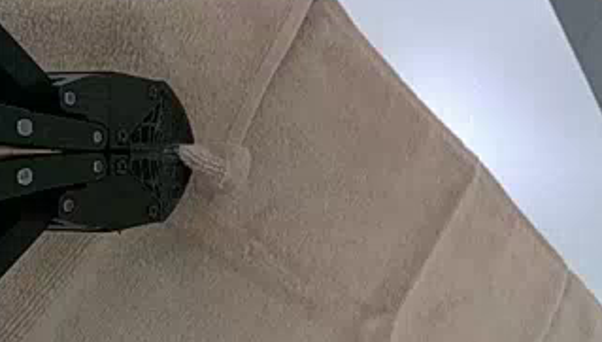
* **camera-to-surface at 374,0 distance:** 28.4 centimetres
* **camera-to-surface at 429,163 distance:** 31.5 centimetres
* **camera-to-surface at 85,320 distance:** 22.0 centimetres
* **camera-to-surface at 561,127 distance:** 38.7 centimetres
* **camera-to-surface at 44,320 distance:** 21.2 centimetres
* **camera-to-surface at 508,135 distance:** 35.4 centimetres
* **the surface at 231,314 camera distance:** 25.3 centimetres
